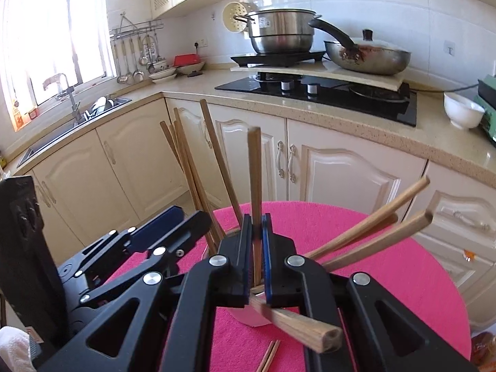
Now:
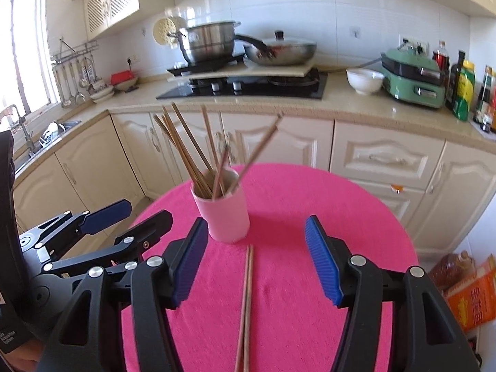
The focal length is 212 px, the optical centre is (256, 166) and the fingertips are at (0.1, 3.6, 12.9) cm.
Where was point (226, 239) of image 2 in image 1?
[246, 322]
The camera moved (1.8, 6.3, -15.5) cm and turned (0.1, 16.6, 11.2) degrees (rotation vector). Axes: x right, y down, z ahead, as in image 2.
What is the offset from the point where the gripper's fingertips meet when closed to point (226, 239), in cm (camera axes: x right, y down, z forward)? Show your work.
In image 1: (246, 322)
Lens distortion: too large to triangulate
Depth by eye ≈ 34.7 cm
Right of the camera ≈ -5.1 cm
Down from the camera ≈ 12.6 cm
From the fingertips = (right, down, depth) − fingertips = (-5.1, 12.6, 34.7) − (0.1, 3.6, 12.9) = (-5.2, 9.0, 21.8) cm
Is that point where the fingertips would close? no
